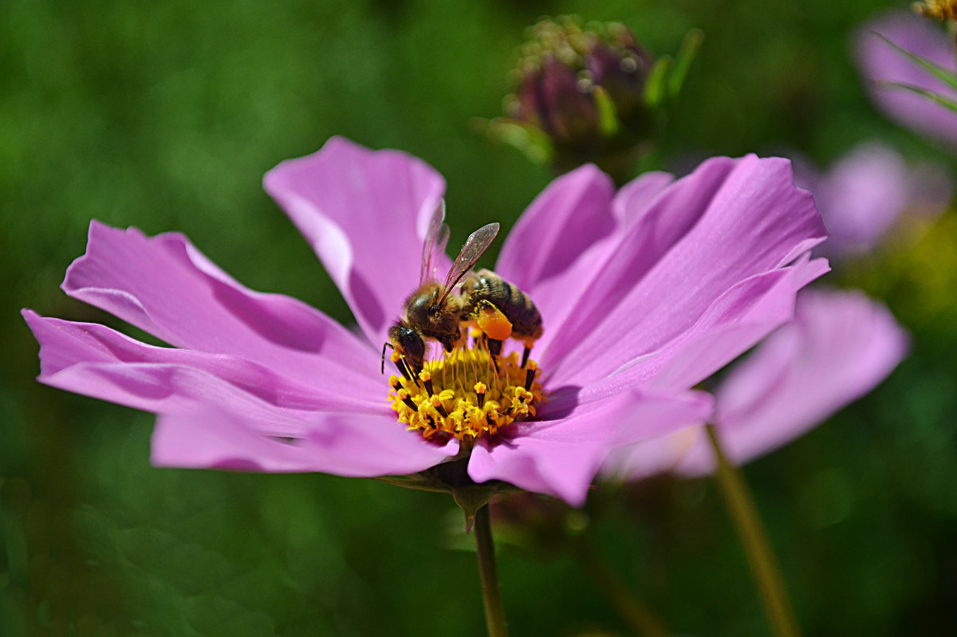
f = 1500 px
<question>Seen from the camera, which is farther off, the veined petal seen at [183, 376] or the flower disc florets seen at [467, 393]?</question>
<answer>the flower disc florets</answer>
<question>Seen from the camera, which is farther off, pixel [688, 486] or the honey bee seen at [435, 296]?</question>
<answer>pixel [688, 486]</answer>
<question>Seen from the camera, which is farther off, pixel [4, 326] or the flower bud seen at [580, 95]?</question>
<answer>pixel [4, 326]</answer>
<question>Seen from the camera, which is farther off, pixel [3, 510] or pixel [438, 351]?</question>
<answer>pixel [3, 510]</answer>
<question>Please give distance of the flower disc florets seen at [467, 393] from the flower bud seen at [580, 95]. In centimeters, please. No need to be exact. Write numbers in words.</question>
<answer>three centimetres</answer>
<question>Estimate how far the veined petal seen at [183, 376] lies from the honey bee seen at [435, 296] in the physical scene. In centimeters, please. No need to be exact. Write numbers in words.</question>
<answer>three centimetres</answer>
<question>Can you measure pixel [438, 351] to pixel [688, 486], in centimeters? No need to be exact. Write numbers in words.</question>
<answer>five centimetres</answer>
